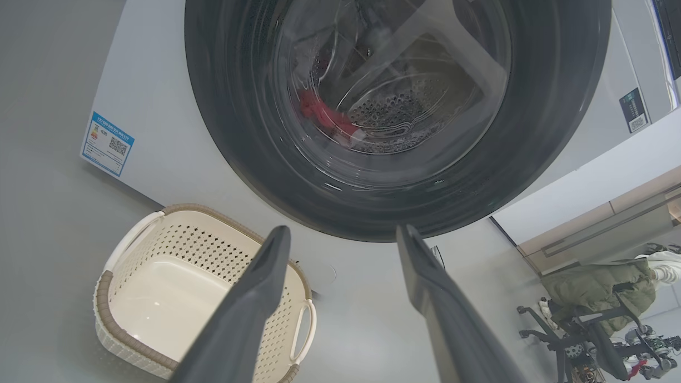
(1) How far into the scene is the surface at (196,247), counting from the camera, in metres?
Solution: 0.430 metres
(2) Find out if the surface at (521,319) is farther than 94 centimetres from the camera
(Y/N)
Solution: Y
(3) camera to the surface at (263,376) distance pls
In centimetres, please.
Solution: 35.6 centimetres
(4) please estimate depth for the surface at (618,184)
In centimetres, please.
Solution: 270.3 centimetres
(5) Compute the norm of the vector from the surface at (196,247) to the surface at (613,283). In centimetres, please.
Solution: 238.1 centimetres
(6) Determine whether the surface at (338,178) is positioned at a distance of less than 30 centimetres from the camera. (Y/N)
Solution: N
